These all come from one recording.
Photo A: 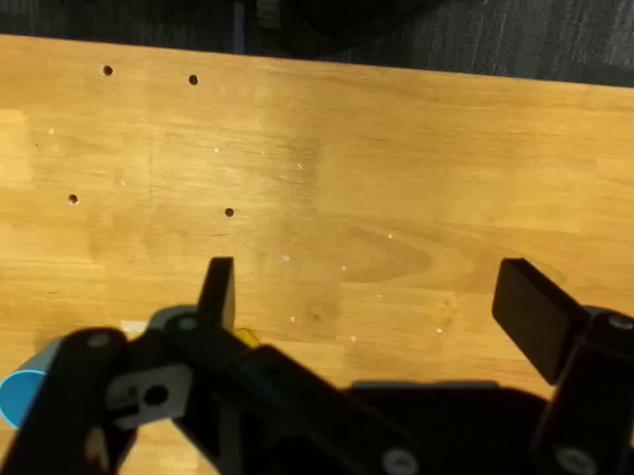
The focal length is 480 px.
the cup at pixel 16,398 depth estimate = 485mm
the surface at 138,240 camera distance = 501mm
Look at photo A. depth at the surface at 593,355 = 100mm
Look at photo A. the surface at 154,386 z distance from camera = 109mm
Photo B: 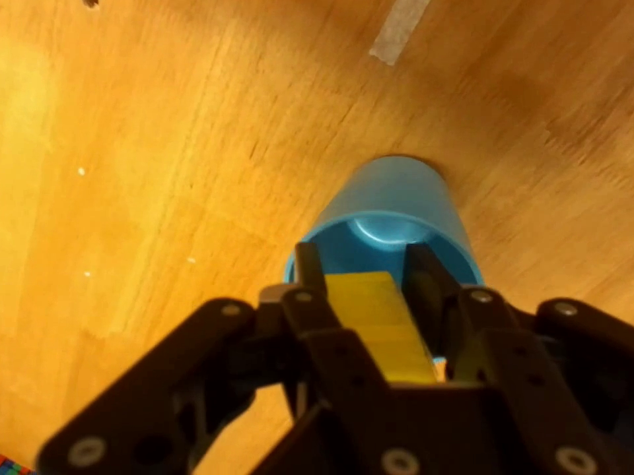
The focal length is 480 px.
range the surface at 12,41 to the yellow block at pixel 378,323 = 265mm
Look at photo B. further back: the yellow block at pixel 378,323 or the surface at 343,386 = The yellow block at pixel 378,323
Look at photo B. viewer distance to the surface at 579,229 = 252mm
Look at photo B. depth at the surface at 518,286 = 274mm
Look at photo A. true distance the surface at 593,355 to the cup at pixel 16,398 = 553mm
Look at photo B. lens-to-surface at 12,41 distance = 266mm
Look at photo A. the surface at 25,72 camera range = 448mm
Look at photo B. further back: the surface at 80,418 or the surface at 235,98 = The surface at 235,98
